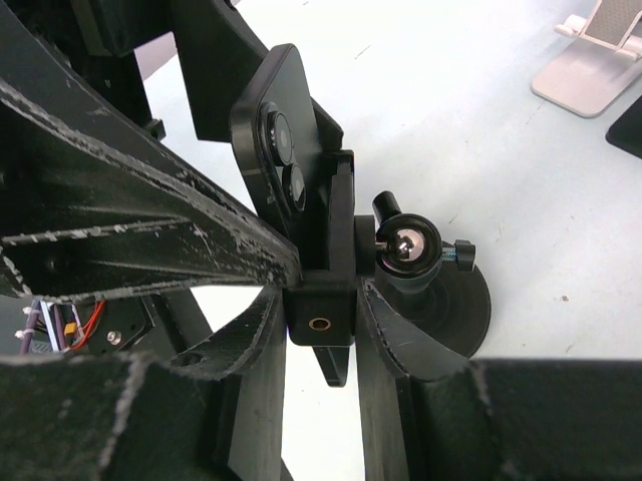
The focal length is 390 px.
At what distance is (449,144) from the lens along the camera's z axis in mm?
369

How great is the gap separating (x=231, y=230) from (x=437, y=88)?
35.5 cm

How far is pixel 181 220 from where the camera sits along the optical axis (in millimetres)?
110

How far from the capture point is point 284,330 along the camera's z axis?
0.390 ft

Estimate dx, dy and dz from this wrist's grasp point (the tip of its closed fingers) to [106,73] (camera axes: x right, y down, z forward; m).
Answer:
(-0.089, -0.087, 0.011)

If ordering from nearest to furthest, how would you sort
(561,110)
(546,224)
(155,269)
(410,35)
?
(155,269), (546,224), (561,110), (410,35)

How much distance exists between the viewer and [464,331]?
29.8cm

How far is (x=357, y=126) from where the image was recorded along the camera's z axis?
0.413 metres

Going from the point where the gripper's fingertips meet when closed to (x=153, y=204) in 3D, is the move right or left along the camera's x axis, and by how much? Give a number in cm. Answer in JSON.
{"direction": "left", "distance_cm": 4.6}

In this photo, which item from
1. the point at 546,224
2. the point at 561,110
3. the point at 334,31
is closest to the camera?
the point at 546,224

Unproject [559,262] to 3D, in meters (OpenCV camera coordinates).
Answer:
(0.180, 0.014, 0.299)

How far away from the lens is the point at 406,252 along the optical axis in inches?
6.04

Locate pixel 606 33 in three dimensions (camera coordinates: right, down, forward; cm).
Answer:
(22.3, -16.7, 30.8)

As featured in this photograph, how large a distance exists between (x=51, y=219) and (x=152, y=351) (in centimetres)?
31.1

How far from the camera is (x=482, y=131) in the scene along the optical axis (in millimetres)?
363

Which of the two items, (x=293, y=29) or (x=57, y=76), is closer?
(x=57, y=76)

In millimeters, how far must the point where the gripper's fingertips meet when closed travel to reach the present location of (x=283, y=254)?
38

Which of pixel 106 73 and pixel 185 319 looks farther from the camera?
pixel 185 319

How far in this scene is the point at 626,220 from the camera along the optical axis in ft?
0.965

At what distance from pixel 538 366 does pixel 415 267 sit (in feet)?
0.390

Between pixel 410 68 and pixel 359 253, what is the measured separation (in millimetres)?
341

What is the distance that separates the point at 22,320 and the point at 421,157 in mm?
491

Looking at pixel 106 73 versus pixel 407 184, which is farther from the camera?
pixel 407 184

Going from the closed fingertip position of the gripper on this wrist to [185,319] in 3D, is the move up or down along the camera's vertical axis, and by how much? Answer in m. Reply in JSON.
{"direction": "down", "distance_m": 0.061}

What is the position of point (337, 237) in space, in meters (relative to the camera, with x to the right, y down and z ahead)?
(0.004, -0.002, 0.140)

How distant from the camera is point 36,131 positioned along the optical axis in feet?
0.321

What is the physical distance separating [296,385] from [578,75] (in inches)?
14.48
